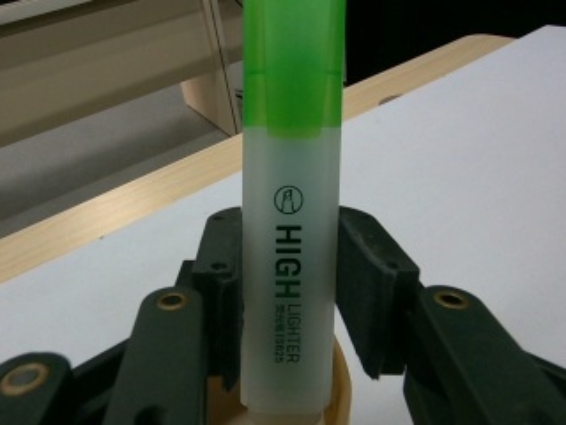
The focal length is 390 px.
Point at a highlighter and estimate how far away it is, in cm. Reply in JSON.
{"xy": [294, 29], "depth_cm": 7.7}
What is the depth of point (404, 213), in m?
0.277
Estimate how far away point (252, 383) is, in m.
0.094
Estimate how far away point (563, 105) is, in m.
0.354
